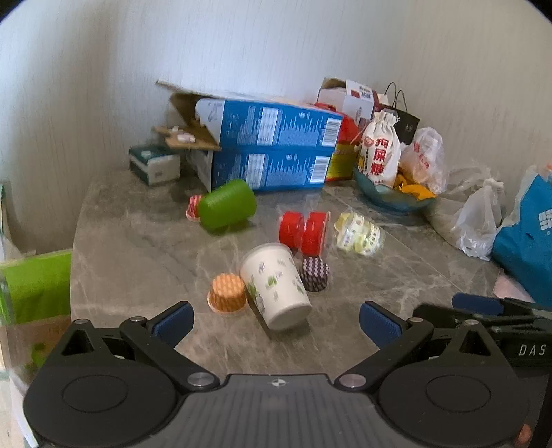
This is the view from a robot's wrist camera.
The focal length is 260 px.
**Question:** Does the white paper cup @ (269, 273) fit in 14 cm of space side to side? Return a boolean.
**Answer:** true

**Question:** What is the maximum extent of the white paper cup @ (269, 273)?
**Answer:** 10.0 cm

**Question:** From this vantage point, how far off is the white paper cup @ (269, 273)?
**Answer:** 27.9 cm

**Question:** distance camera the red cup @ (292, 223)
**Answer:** 38.9 cm

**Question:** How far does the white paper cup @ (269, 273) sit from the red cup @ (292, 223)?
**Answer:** 13.1 cm

